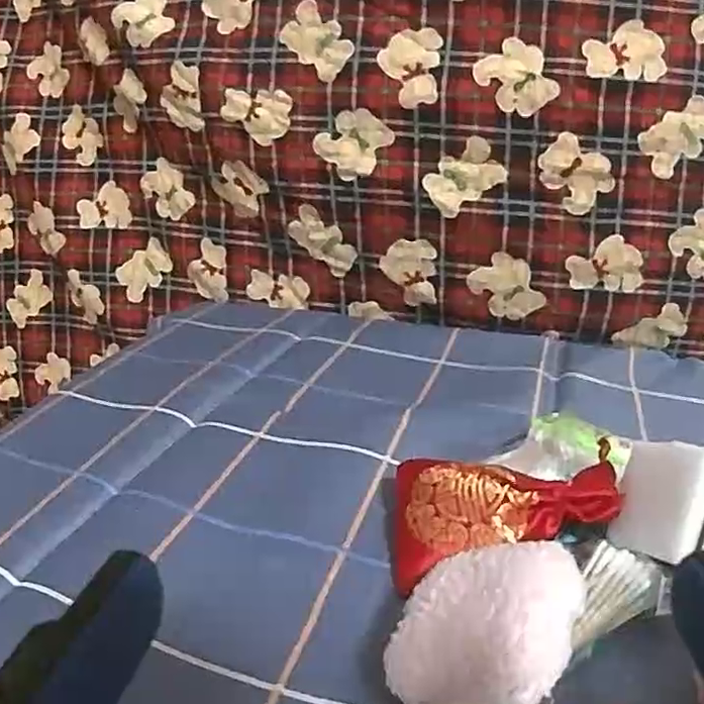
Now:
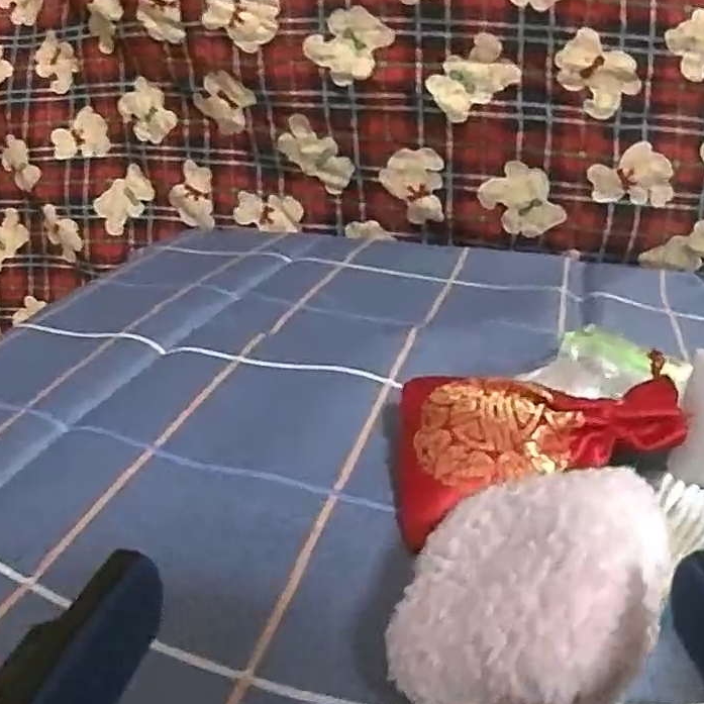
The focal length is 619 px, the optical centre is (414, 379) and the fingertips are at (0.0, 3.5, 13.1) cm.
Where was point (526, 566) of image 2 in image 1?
[481, 609]
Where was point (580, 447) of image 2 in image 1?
[535, 520]
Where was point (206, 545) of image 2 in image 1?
[240, 590]
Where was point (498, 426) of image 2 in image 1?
[471, 503]
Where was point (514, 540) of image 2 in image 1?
[474, 591]
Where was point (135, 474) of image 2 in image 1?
[179, 533]
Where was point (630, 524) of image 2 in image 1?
[550, 585]
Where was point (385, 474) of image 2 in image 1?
[383, 537]
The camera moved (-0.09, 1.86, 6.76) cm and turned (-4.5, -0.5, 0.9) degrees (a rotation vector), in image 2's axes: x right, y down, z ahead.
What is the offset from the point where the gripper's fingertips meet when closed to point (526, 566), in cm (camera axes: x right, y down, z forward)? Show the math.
In image 1: (481, 609)
Lens distortion: small
With the camera's turn undone = (481, 609) rotated by (4.5, 0.5, -0.9) degrees = (488, 554)
Parallax in x = 488 − 526 = -38 px
Pixels from centre = 488 − 414 = 74 px
Depth = (focal length × move right − pixels from centre × move ahead) / parallax = (619 × (-0.09) − 74 × 6.76) / (-38) = (-55.71 − 500.24) / (-38) = -555.95 / (-38) = 14.6 cm
Right of the camera ≈ 2.8 cm
Down from the camera ≈ 4.6 cm
From the fingertips = (right, down, depth) − fingertips = (2.8, 4.6, 14.6) − (0.0, 3.5, 13.1) = (2.8, 1.1, 1.5) cm
Is that point where the fingertips would close? maybe
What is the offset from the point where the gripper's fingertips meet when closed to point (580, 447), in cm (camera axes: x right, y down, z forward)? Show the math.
In image 1: (535, 520)
Lens distortion: small
With the camera's turn undone = (535, 520) rotated by (4.5, 0.5, -0.9) degrees = (541, 468)
Parallax in x = 541 − 580 = -39 px
Pixels from centre = 541 − 414 = 127 px
Depth = (focal length × move right − pixels from centre × move ahead) / parallax = (619 × (-0.09) − 127 × 6.76) / (-39) = (-55.71 − 858.52) / (-39) = -914.23 / (-39) = 23.4 cm
Right of the camera ≈ 6.5 cm
Down from the camera ≈ 2.7 cm
From the fingertips = (right, down, depth) − fingertips = (6.5, 2.7, 23.4) − (0.0, 3.5, 13.1) = (6.5, -0.8, 10.3) cm
Is that point where the fingertips would close? no
